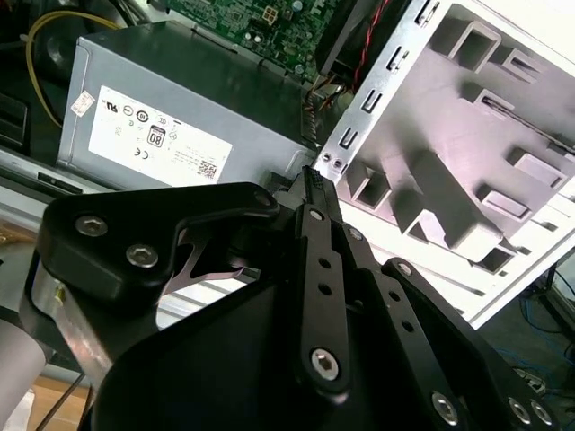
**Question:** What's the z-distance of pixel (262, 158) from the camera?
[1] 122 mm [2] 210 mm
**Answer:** 2

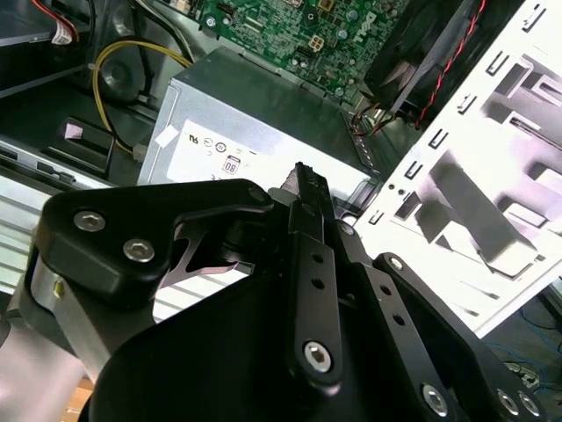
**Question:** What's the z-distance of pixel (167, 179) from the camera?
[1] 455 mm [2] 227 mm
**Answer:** 2

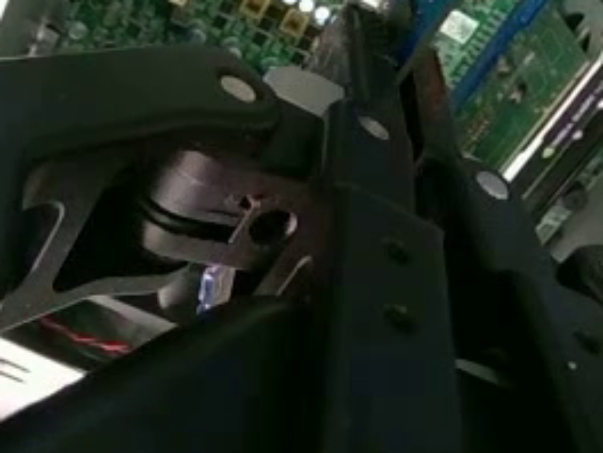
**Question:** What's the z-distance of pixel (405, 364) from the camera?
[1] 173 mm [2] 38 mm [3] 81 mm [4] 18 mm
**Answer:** 3

